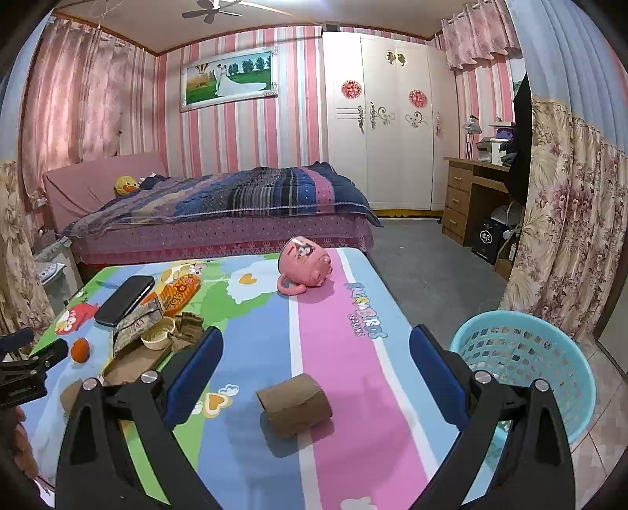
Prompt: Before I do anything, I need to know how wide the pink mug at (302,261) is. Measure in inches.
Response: 3.6

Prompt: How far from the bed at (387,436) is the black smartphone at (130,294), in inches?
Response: 19.0

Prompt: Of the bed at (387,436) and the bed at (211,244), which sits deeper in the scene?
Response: bed at (211,244)

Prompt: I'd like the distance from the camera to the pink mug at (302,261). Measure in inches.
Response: 15.5

